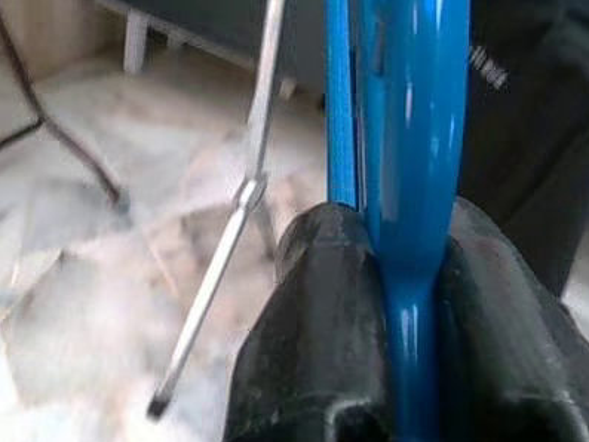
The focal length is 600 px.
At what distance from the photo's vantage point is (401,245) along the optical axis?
0.067 meters

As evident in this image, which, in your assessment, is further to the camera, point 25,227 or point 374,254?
point 25,227

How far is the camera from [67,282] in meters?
1.104

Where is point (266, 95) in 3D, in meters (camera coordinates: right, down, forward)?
(-0.039, -0.172, 0.822)

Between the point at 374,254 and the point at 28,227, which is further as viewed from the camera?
the point at 28,227

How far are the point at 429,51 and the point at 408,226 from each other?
0.019m

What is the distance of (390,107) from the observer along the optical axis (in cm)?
6.4

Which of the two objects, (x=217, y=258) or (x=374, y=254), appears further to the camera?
(x=217, y=258)

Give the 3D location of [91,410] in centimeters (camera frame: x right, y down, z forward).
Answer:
(-31.7, 29.4, 92.7)

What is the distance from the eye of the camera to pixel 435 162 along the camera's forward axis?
6.4 centimetres

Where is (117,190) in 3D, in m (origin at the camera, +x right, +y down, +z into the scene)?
(-0.377, -0.065, 1.278)

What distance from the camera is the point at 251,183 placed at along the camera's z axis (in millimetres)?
912

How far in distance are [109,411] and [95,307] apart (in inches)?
8.44

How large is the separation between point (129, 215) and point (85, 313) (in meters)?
0.289

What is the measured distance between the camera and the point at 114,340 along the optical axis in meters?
1.035

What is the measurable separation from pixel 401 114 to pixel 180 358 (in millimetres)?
929

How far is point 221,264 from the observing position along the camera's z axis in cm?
94.2

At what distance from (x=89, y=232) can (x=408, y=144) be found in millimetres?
1233

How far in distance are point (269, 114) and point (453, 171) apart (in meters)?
0.799

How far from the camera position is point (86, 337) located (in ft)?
3.364

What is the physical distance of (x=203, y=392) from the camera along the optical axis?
1.003 meters
